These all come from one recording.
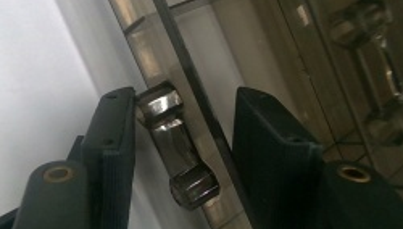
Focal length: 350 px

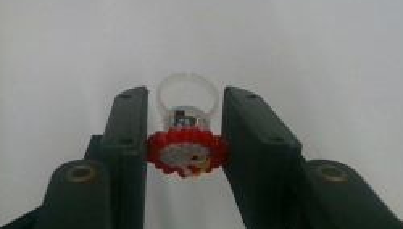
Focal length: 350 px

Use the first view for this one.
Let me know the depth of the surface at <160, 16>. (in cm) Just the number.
9.8
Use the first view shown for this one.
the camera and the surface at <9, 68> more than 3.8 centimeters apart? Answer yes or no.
yes
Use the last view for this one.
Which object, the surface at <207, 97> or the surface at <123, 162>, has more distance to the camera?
surface at <207, 97>
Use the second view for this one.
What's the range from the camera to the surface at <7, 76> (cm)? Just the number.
13.8
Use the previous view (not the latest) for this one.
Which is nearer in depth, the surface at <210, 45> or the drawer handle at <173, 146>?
drawer handle at <173, 146>
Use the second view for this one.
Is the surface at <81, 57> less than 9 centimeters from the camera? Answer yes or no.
no
